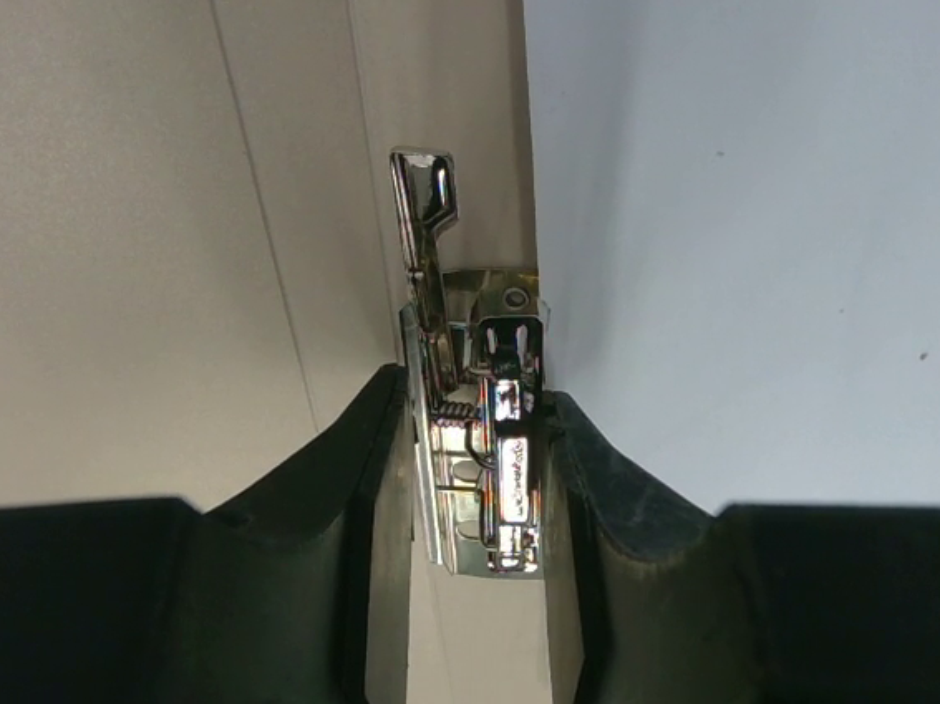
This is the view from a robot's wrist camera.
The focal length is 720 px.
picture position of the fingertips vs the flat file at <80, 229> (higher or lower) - lower
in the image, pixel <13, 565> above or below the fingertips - below
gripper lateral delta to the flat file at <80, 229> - 0.07 m to the left
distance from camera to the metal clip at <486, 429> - 0.15 m
